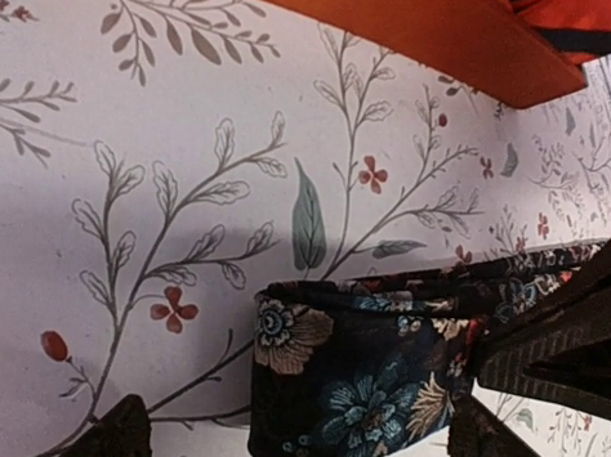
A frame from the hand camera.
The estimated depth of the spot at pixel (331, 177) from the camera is 148 millimeters.
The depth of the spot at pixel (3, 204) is 89 millimeters.
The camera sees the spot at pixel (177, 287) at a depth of 113 millimeters.
